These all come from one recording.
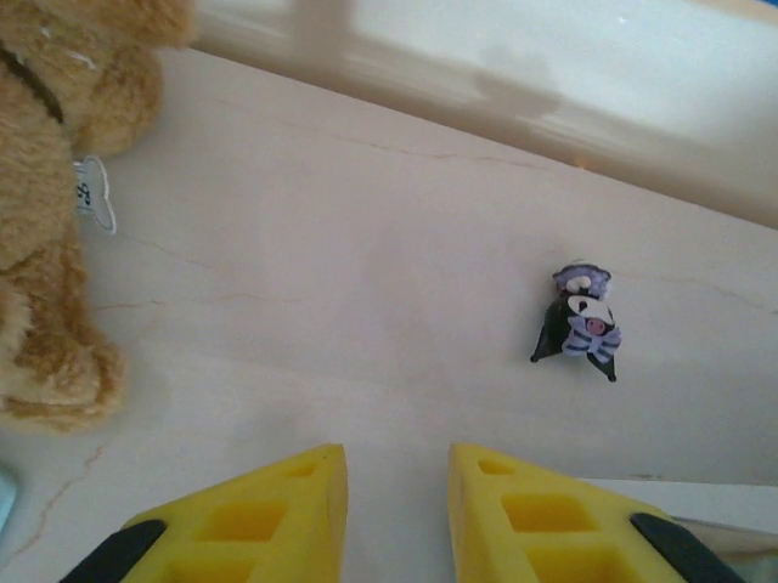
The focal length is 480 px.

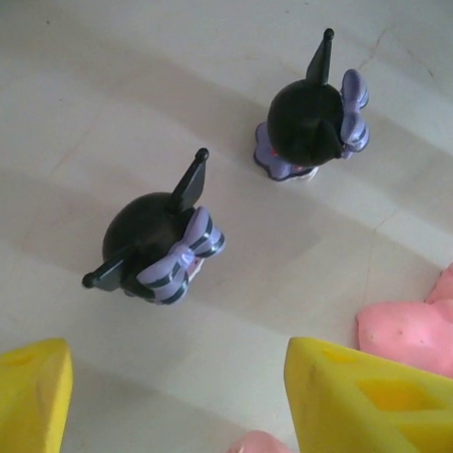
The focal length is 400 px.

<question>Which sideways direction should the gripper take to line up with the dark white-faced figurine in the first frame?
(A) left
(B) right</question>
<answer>(B)</answer>
